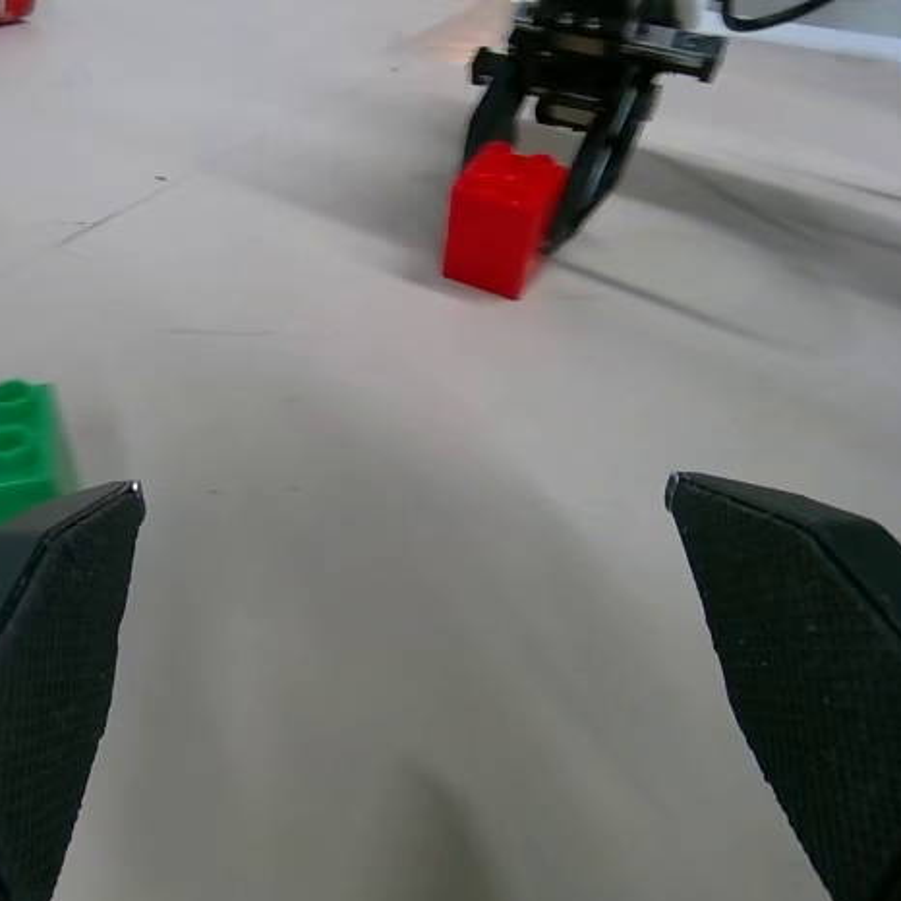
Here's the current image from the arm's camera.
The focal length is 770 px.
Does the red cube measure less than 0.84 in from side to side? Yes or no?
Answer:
No
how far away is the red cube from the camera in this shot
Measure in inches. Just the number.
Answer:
10
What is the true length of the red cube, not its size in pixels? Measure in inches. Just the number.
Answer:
2
